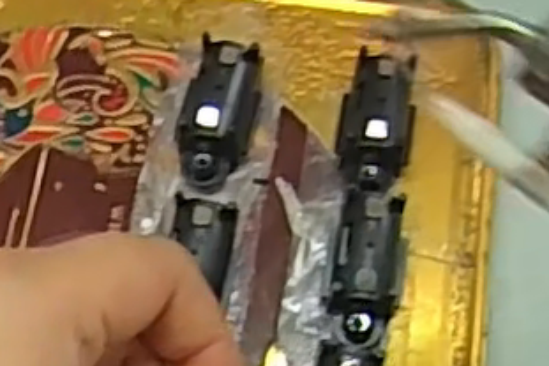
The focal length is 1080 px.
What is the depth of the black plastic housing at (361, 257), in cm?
24.2
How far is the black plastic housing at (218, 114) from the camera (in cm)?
25.4
